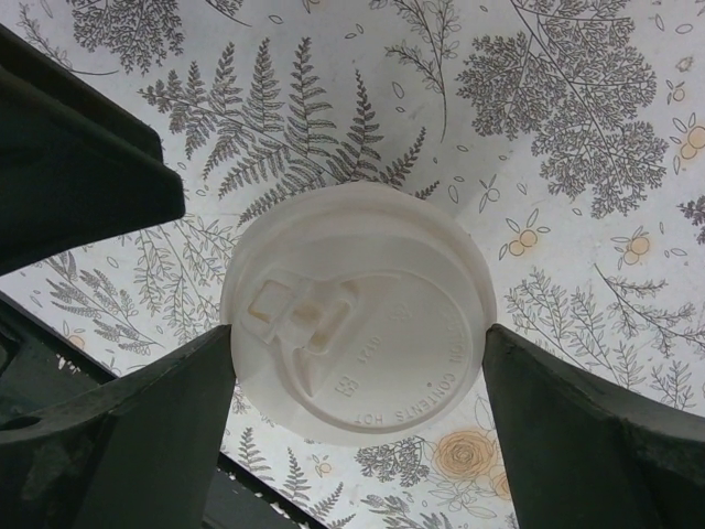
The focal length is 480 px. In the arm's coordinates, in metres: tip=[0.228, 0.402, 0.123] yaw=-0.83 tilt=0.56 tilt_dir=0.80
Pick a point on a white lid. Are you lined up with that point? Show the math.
White lid: at (358, 302)
Spot straight below the gripper: (358, 328)
Error right in the picture ≈ 0.001 m
Error up in the picture ≈ 0.011 m
Picture right, in the arm's axes = (cos(yaw), sin(yaw)) = (cos(-0.83), sin(-0.83)) = (0.675, -0.738)
Picture up, in the arm's axes = (-sin(yaw), cos(yaw)) = (0.738, 0.675)
Move = error right × picture right + error up × picture up = 0.001 × (0.675, -0.738) + 0.011 × (0.738, 0.675) = (0.009, 0.007) m
Target = tip + move = (0.228, 0.402) + (0.009, 0.007) = (0.237, 0.409) m
Distance to move = √(0.009² + 0.007²) = 0.011 m
Lined up (within 0.02 m)? 0.011 < 0.02, so yes
